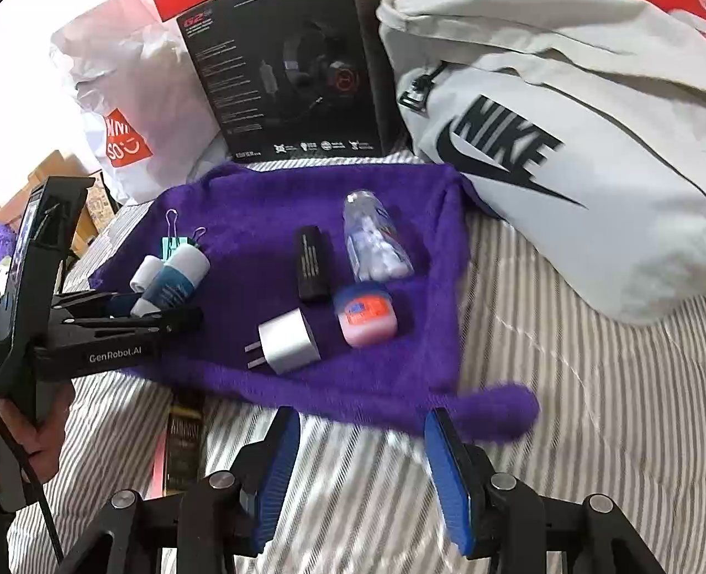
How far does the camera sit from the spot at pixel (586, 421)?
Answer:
The camera is separated from the spot at pixel (586, 421) by 5.9 inches.
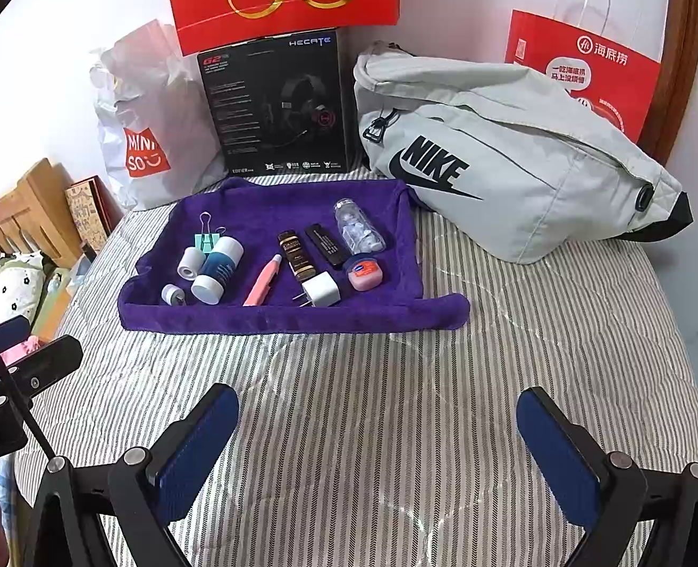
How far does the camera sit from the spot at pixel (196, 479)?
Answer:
The camera is separated from the spot at pixel (196, 479) by 2.9 inches.
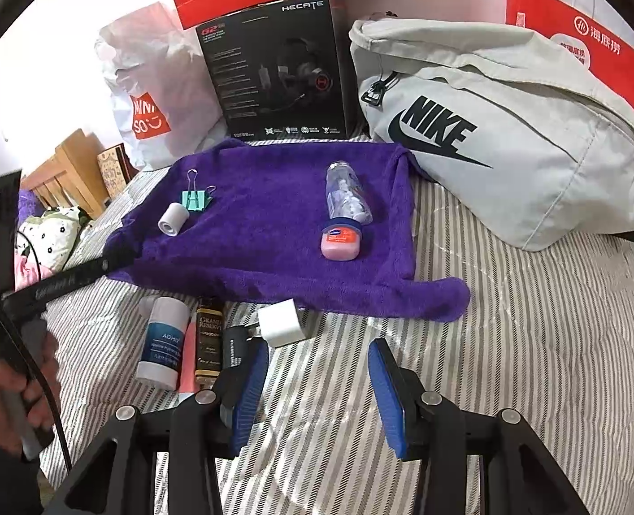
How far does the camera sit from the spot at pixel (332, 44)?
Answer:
The camera is separated from the spot at pixel (332, 44) by 11.1 inches.
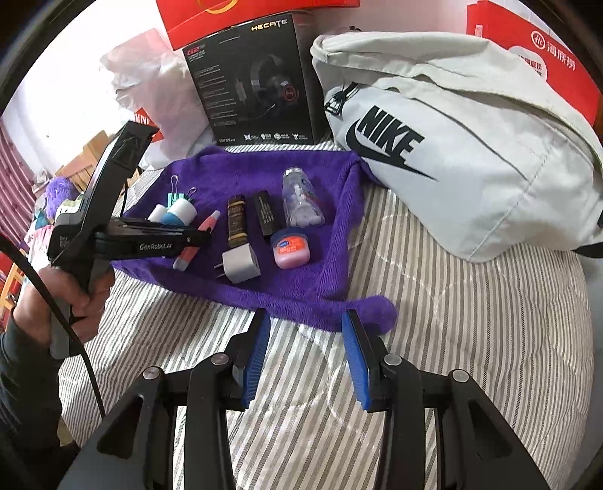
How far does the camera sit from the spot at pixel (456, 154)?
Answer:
The camera is separated from the spot at pixel (456, 154) by 5.6 inches.
